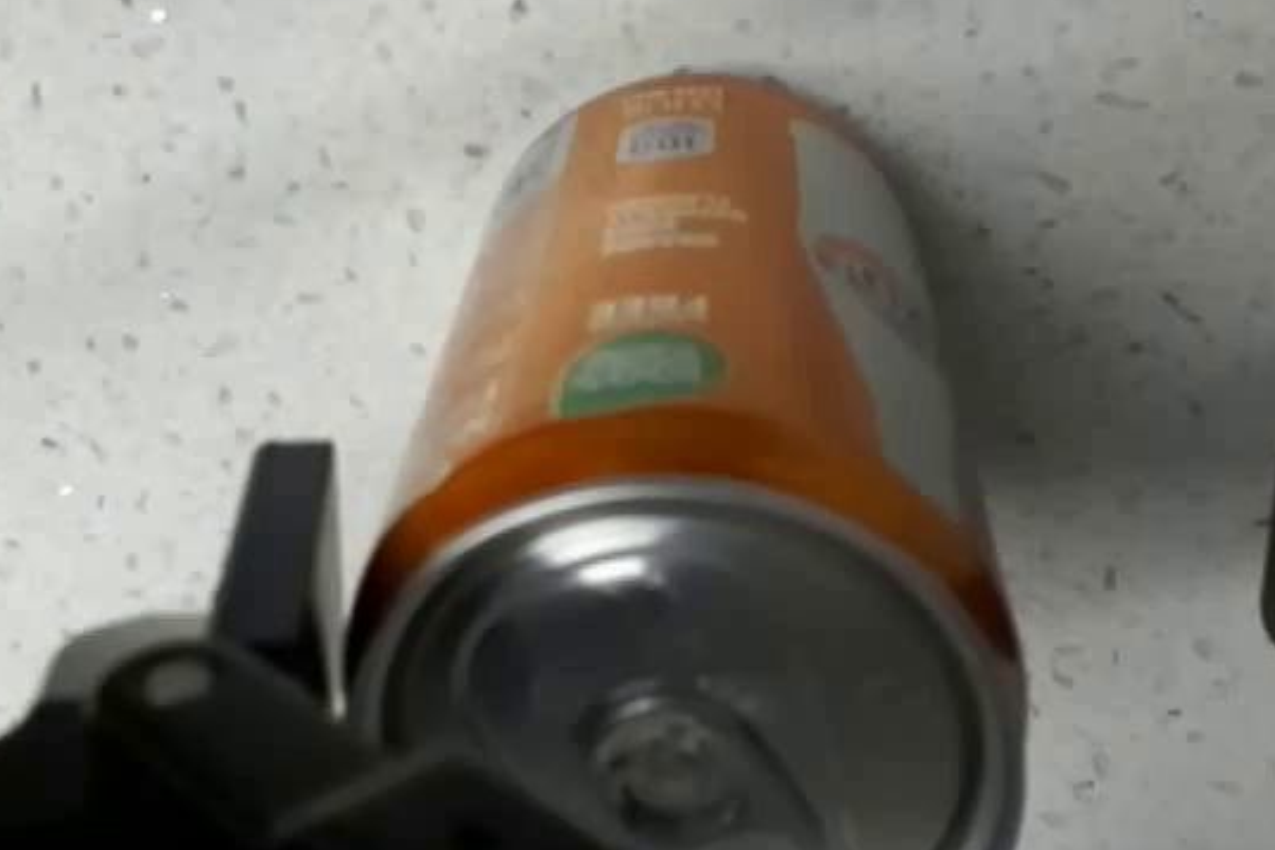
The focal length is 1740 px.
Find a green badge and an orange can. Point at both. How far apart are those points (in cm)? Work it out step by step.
Green badge: pixel (648, 367), depth ≈ 14.6 cm
Orange can: pixel (681, 594), depth ≈ 13.6 cm
Difference in the image plane ≈ 1.7 cm
Depth difference = 14.6 − 13.6 = 1.0 cm
Total distance = √(difference in the image plane² + depth difference²) = √(1.7² + 1.0²) = 2.0 cm
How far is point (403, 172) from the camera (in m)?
0.232
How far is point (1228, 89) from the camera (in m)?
0.213
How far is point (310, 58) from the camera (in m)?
0.227
